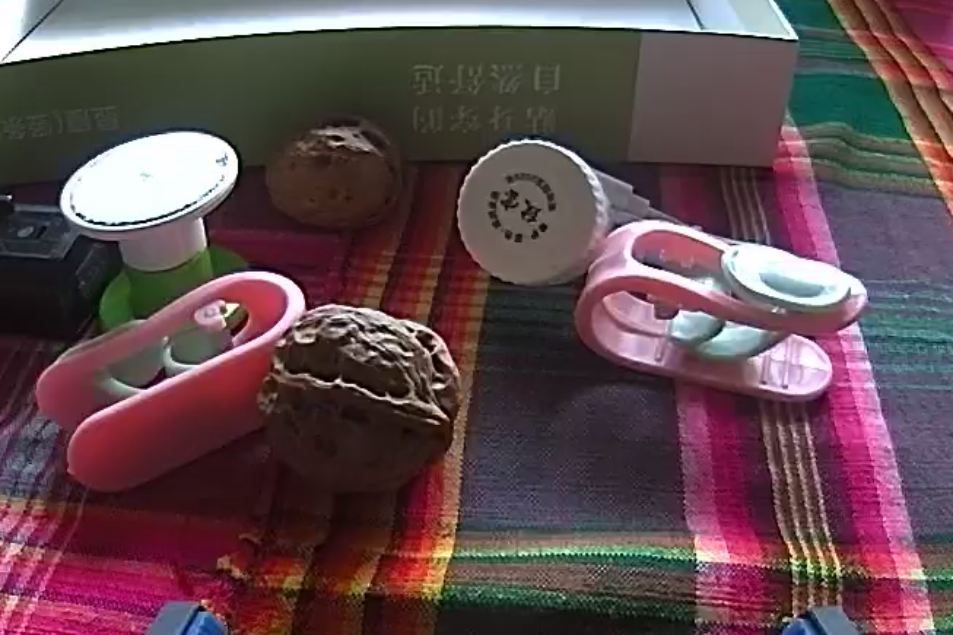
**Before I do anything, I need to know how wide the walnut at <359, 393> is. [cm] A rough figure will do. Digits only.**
3

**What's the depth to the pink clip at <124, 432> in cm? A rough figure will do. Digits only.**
13

